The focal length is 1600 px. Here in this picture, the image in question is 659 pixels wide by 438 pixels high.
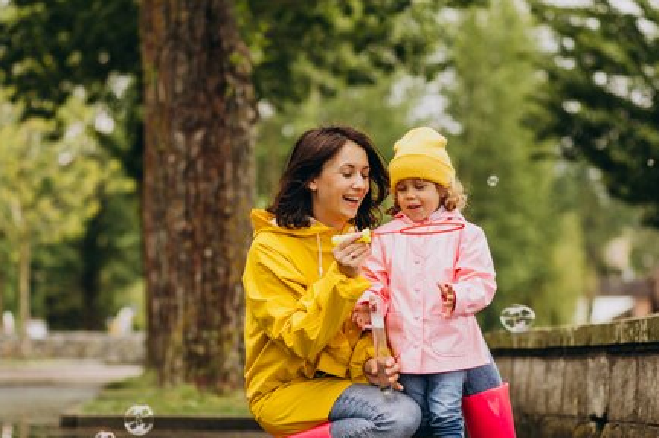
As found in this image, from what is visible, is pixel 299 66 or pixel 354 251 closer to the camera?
pixel 354 251

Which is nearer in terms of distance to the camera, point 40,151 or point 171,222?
point 171,222

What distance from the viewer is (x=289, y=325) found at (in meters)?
6.31

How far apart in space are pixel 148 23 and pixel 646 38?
11.3 metres

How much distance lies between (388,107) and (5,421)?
48.1 m

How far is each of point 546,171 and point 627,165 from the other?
37510 millimetres

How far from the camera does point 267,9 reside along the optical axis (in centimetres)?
2296

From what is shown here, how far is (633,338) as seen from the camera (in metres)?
8.69

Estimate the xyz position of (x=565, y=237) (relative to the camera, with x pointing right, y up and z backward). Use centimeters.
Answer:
(1008, -78, -6881)

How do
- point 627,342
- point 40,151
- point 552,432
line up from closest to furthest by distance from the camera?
point 627,342, point 552,432, point 40,151

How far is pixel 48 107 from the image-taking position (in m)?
26.5

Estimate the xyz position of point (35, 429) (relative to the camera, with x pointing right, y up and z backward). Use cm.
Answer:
(-253, -182, -1376)

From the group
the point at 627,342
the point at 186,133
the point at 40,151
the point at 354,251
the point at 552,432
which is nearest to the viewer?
the point at 354,251

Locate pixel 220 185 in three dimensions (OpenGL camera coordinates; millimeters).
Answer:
(-1036, 319, -15213)

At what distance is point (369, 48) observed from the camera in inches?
1018

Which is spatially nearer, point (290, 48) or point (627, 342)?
point (627, 342)

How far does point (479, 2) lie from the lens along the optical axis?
2227cm

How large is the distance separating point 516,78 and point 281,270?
56168 millimetres

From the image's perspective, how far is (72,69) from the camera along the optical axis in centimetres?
2555

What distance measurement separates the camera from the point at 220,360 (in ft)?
49.8

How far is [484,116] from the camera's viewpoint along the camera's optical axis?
61907 mm

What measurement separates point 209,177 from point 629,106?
14.1 metres

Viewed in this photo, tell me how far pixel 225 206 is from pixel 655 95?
13.8 m
